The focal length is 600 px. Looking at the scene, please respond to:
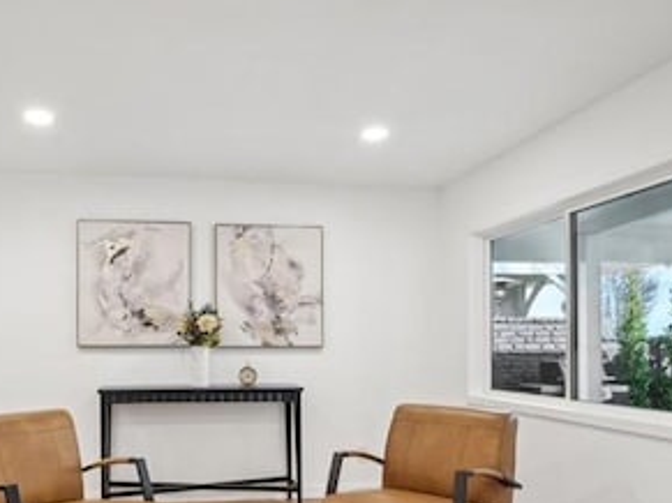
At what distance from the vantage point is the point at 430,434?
9.83 feet

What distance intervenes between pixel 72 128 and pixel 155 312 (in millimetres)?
1436

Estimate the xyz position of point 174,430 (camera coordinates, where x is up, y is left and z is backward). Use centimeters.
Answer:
(-130, 118, -409)

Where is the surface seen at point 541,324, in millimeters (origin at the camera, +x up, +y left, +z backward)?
(-493, -1238, -4044)

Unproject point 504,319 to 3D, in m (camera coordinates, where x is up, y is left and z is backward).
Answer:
(-0.50, -1.10, -4.37)

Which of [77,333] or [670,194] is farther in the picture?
[77,333]

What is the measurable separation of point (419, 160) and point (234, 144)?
4.19 ft

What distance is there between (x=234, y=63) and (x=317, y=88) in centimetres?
48

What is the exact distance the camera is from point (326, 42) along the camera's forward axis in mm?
2628

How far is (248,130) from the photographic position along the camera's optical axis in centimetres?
353

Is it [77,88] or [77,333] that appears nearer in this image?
[77,88]

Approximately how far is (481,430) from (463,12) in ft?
5.76

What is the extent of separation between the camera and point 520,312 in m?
4.24

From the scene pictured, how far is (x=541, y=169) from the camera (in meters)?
3.85

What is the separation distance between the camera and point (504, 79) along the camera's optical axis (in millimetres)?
3134

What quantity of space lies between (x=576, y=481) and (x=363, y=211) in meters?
2.41

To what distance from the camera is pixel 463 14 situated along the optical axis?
253 cm

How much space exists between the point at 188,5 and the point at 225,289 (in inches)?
95.8

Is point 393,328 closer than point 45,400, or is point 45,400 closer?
point 45,400

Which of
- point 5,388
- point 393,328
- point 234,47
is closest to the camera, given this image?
point 234,47

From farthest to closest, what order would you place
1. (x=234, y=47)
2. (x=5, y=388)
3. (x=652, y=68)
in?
(x=5, y=388), (x=652, y=68), (x=234, y=47)

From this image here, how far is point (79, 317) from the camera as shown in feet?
13.1

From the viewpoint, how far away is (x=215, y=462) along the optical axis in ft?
13.6
